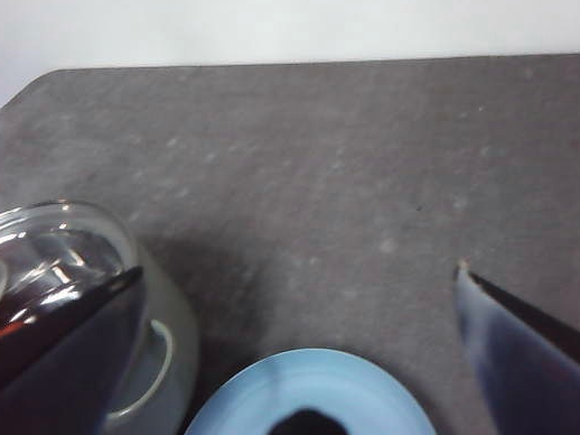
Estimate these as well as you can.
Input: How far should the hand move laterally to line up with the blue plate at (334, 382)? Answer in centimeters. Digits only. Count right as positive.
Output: +2.8
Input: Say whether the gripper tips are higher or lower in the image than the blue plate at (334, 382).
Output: higher
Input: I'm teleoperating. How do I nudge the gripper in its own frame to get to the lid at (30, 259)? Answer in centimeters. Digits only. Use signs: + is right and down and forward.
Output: [-23.6, +15.2, +27.6]
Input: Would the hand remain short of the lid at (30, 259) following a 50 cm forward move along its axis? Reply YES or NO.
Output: NO
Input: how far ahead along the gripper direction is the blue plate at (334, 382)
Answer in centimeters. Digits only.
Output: 20.4
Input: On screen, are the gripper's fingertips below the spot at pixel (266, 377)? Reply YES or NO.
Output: NO
